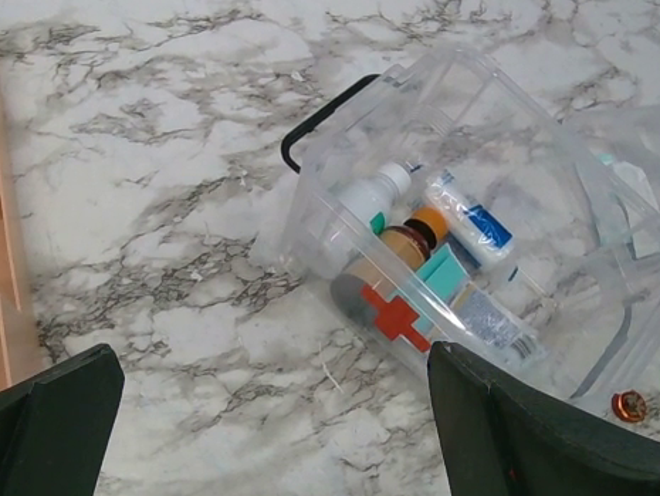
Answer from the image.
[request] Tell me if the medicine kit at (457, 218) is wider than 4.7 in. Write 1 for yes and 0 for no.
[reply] 1
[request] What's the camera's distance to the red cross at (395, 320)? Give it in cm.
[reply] 35.2 cm
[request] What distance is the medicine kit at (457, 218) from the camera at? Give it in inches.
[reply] 16.8 in
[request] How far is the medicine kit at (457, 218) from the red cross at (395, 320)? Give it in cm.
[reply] 12.1 cm
